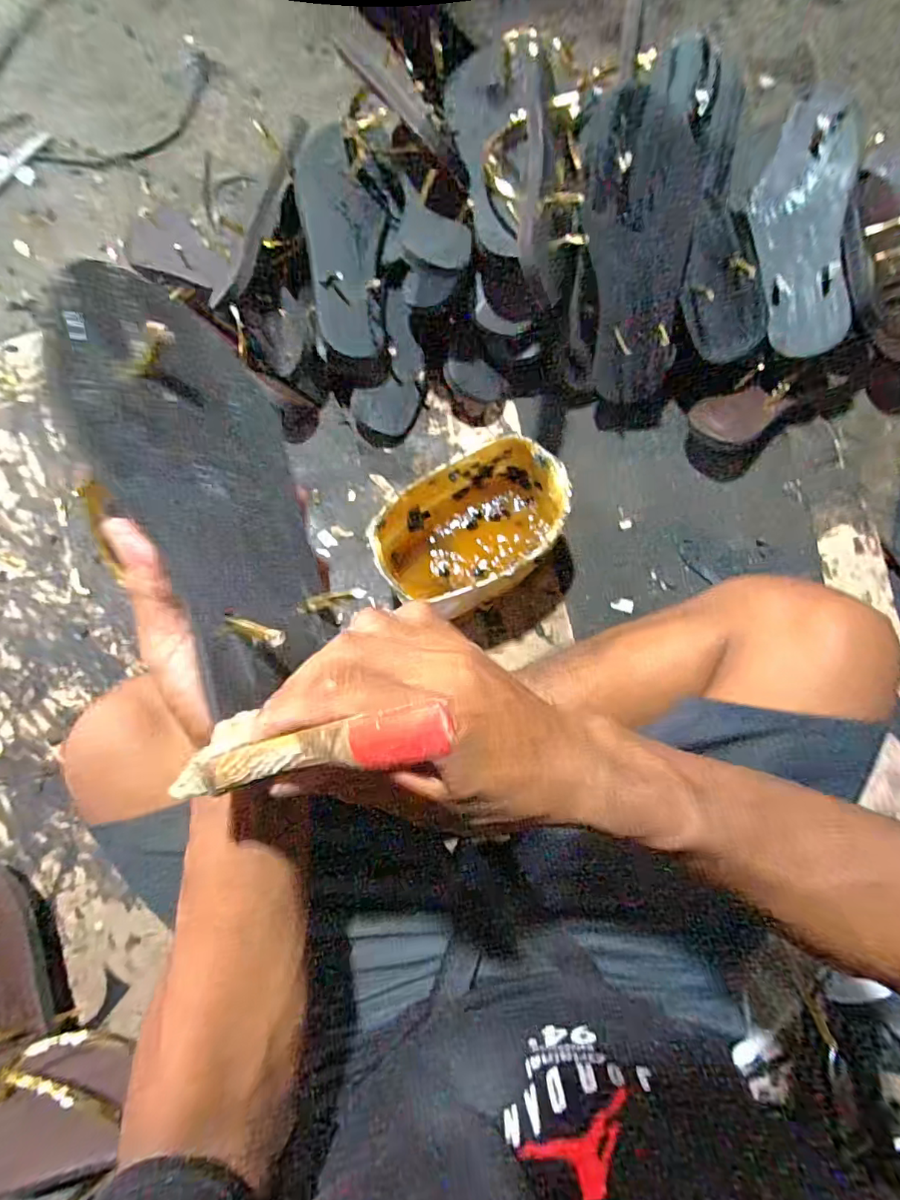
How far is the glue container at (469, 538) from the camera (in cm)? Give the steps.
Opposite edges: (379, 573), (567, 472)
Physical span ≈ 22.9 cm
Span in pixels = sqrt((567 - 379)^2 + (573 - 472)^2) = 213 px
Focal length ≈ 530 px
Depth = focal length * physical span / span in pixels = 530 * 22.9 / 213 = 57.0 cm
